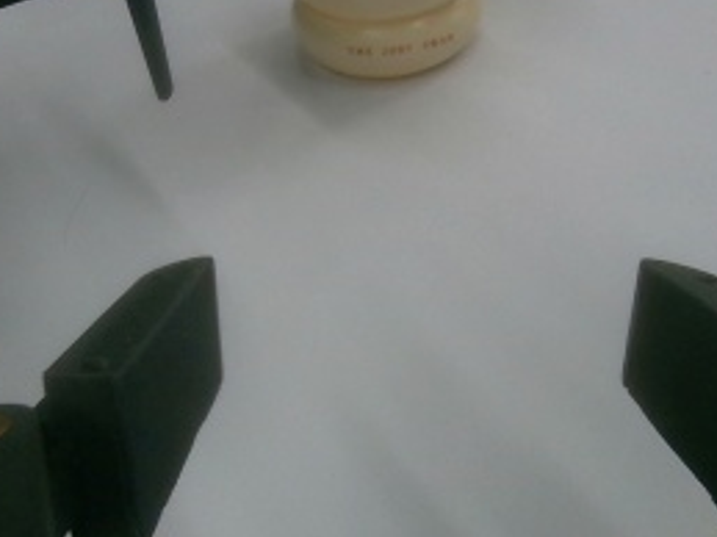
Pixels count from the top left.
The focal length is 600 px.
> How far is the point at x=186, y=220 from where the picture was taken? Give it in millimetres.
263 mm
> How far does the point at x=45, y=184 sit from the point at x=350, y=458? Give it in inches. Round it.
8 in
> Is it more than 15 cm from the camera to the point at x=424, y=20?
yep
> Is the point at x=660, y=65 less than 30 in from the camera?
yep
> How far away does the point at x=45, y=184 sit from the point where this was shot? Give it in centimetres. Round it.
29 cm
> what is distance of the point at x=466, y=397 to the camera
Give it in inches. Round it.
8 in
